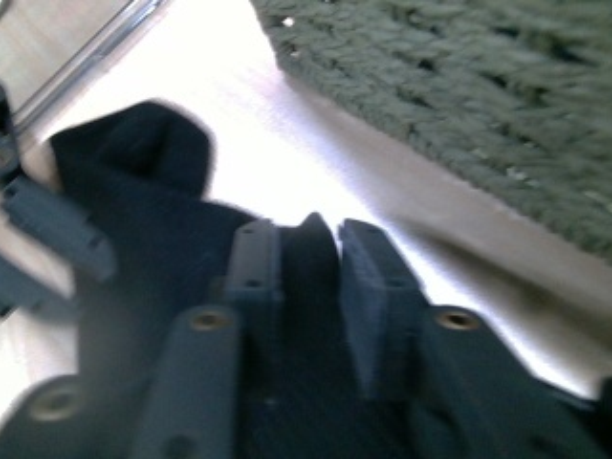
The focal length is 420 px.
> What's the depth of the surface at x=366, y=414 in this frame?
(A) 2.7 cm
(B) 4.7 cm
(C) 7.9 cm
C
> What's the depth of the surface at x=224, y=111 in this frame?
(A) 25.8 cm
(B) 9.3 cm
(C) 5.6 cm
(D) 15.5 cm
D
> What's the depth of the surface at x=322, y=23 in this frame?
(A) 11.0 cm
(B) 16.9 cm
A
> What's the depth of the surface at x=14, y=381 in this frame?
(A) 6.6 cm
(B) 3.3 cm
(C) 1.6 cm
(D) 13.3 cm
D
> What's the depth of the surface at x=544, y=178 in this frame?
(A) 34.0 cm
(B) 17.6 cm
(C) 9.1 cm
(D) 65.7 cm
C
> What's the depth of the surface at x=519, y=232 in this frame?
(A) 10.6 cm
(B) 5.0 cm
A
